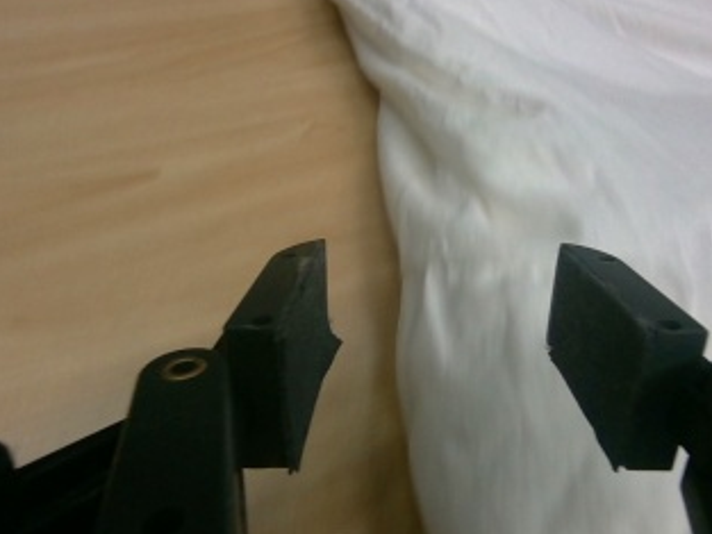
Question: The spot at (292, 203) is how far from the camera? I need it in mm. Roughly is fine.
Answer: 201 mm

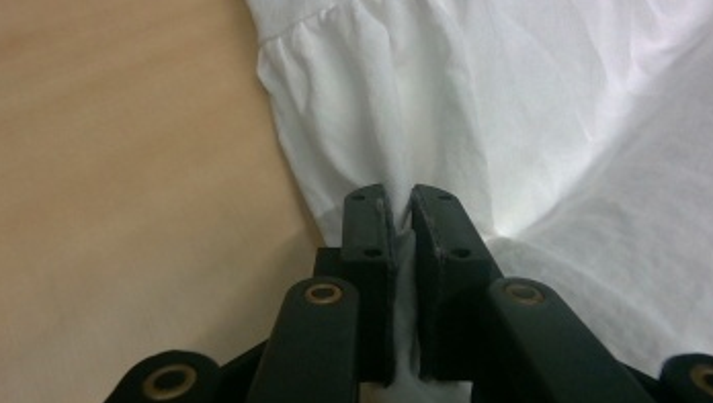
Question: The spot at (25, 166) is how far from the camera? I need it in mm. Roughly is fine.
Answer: 127 mm

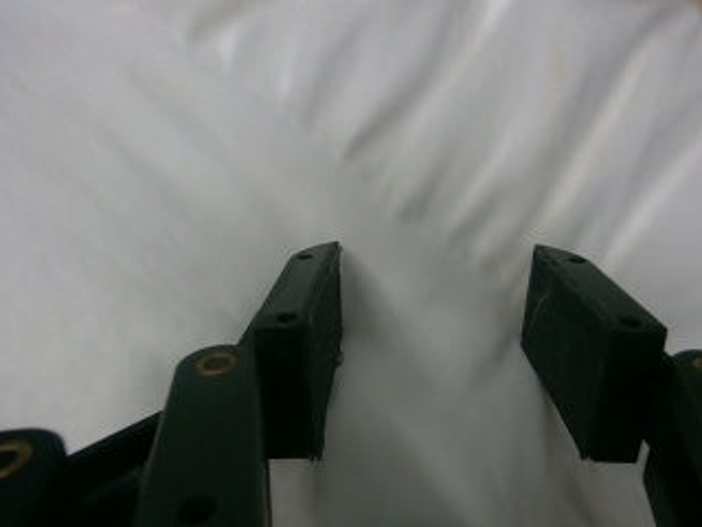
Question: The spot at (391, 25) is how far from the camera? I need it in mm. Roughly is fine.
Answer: 180 mm

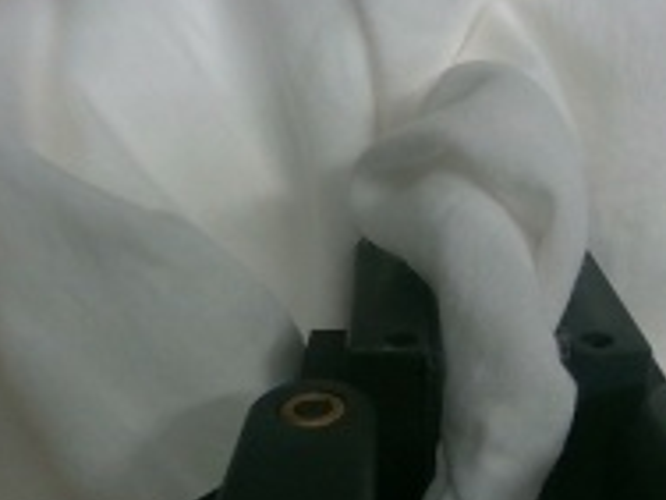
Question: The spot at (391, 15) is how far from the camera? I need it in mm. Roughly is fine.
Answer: 128 mm

